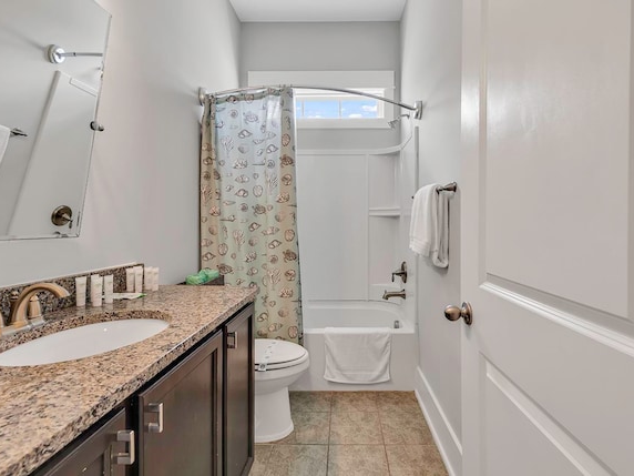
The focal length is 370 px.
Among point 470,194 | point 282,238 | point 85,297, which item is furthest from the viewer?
point 282,238

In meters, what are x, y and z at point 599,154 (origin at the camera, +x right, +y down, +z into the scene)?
(0.41, -0.12, 0.53)

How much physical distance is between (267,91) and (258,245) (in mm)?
976

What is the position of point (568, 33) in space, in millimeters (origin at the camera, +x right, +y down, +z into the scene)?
(409, -332, 592)

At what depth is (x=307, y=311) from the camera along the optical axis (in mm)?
3460

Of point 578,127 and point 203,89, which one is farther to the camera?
point 203,89

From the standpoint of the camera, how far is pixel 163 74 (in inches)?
73.8

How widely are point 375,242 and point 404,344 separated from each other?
3.73ft

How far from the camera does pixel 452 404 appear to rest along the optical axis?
1.73 meters

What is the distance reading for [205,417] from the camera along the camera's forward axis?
1.08 m

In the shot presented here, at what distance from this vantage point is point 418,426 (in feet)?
6.91

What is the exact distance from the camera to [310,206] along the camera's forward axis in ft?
11.4

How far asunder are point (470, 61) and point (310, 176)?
252 cm

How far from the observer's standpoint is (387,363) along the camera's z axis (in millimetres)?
2529

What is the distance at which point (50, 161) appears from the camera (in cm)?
120

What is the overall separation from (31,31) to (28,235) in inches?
23.5

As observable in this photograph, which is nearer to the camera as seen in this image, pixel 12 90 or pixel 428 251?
pixel 12 90

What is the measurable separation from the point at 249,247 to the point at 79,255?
3.61 ft

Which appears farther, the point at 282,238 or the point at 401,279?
the point at 401,279

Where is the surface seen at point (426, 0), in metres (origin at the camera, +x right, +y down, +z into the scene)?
(0.67, -1.45, 2.24)

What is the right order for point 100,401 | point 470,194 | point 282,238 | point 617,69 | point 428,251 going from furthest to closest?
point 282,238, point 428,251, point 470,194, point 100,401, point 617,69

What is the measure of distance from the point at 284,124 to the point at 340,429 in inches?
72.2

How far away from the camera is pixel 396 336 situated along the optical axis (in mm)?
2534
